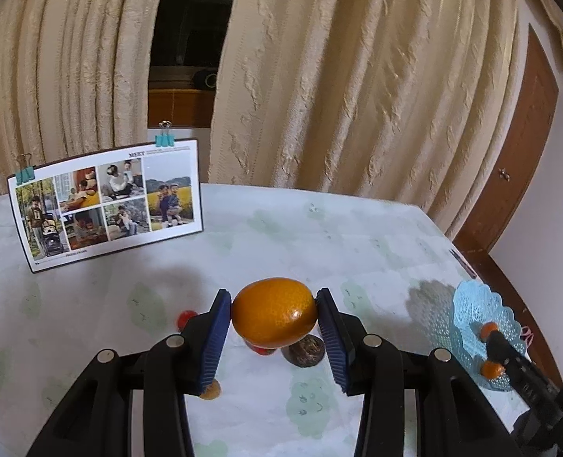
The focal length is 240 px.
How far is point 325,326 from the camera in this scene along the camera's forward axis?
9.8 centimetres

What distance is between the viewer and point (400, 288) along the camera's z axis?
36.1 centimetres

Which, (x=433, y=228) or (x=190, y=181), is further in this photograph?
(x=433, y=228)

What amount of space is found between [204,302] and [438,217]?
105.7cm

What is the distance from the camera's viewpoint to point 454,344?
27.6cm

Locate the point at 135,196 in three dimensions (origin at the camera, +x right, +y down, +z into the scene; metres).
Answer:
(-0.199, -0.044, 0.288)

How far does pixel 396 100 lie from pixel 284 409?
0.74 metres

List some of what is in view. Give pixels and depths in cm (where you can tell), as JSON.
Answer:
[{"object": "dark brown fruit", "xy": [303, 351], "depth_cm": 22.9}, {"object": "photo card", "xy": [107, 205], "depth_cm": 26.5}, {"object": "wooden door", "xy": [521, 150]}]

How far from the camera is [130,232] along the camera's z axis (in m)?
0.30

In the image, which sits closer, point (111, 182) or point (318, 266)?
point (111, 182)

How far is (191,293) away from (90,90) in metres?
0.51

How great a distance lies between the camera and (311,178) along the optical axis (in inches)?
28.97

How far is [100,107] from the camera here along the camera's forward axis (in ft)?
1.30

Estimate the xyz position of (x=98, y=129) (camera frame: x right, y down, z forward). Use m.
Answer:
(-0.439, -0.242, 0.425)

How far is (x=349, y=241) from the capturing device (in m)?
0.43

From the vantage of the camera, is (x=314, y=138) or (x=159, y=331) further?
(x=314, y=138)

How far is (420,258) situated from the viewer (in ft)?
1.45

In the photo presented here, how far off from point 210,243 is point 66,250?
225 mm
